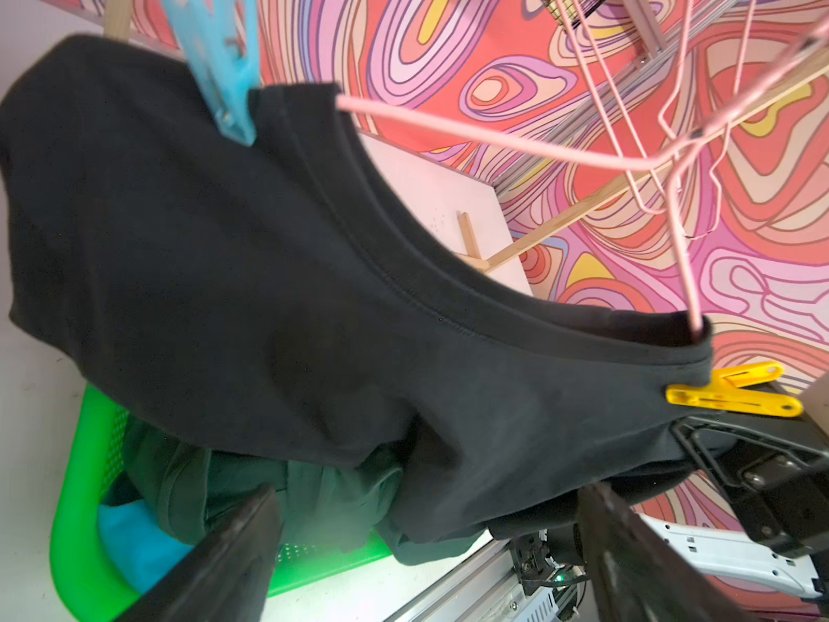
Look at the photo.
Q1. Along the approach direction, how far is the black t-shirt seen at (236, 281) past the fingertips?
A: 16cm
B: 7cm
A1. B

Q2. Along the approach direction, how far is the green plastic basket seen at (95, 590) past the fingertips?
A: 30cm
B: 16cm
C: 9cm
D: 5cm
A2. D

Q3. Along the approach direction, how far is the light blue clothespin seen at (223, 66) past the fingertips?
A: 13cm
B: 7cm
A3. B

Q4. Determine the vertical component, in the gripper camera image, of the black t-shirt seen at (236, 281)'s offset from the gripper's pointing line.
A: up: 3cm
B: down: 3cm
A4. A

Q5. how to center the jaws on the light blue clothespin seen at (223, 66)? left or right, up or down, how much
A: right: 6cm; up: 10cm
B: right: 6cm; down: 10cm
C: left: 6cm; up: 10cm
D: left: 6cm; down: 10cm
A5. C

